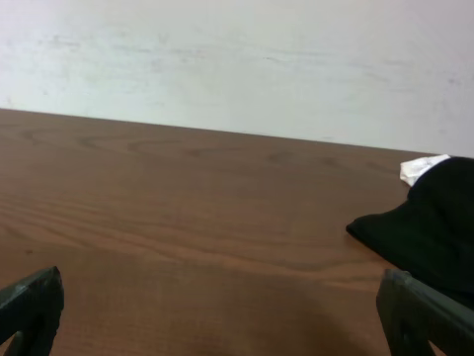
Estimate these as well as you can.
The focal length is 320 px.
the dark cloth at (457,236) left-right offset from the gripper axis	26 cm right.
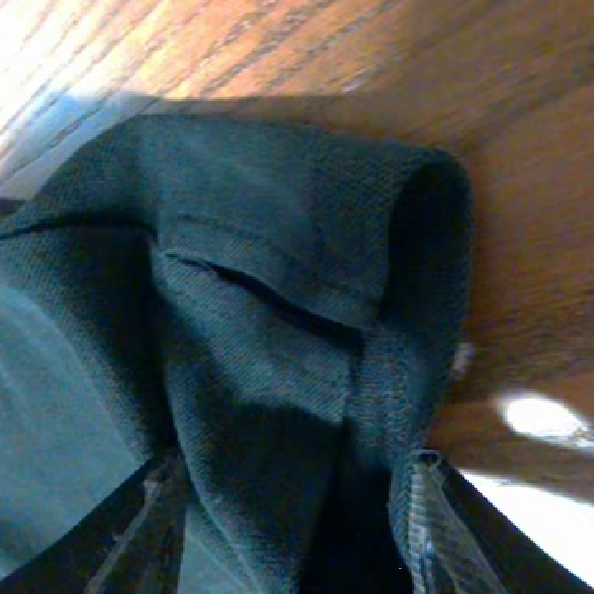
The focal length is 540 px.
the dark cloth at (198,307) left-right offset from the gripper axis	2 cm left.
